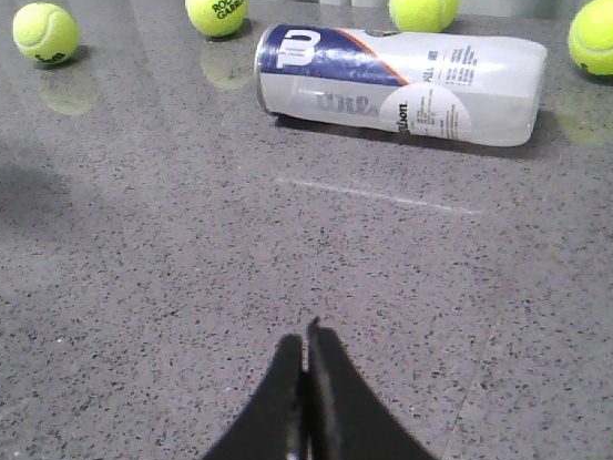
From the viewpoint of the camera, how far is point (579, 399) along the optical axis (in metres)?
0.252

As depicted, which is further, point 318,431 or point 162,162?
point 162,162

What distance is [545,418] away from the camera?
0.810 ft

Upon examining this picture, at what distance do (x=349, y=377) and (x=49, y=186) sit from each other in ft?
1.324

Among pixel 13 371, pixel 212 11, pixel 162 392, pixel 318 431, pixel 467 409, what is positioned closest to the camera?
pixel 318 431

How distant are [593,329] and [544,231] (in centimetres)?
7.5

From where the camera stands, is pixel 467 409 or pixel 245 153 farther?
pixel 245 153

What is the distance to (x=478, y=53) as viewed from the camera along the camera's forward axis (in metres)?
0.370

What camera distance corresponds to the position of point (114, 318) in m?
0.320

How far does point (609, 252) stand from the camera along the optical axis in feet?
1.041

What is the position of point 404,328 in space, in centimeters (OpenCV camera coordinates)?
(5.2, 5.2, 29.1)

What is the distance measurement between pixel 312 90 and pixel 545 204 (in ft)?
0.605

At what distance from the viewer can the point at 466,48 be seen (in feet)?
1.229

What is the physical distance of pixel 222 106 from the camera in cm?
50.3

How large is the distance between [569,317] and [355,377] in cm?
23.2

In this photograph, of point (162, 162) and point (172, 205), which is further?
point (162, 162)

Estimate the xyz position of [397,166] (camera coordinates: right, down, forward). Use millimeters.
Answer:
(67, -47, 402)

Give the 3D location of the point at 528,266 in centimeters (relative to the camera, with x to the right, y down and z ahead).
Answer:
(12.6, 2.1, 31.5)

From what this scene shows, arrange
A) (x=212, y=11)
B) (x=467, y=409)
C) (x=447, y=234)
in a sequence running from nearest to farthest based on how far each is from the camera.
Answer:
(x=467, y=409), (x=447, y=234), (x=212, y=11)

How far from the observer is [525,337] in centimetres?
27.9

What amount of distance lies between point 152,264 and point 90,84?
30.6cm

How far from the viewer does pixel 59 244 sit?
0.377 meters

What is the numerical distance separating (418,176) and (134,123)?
0.872 ft
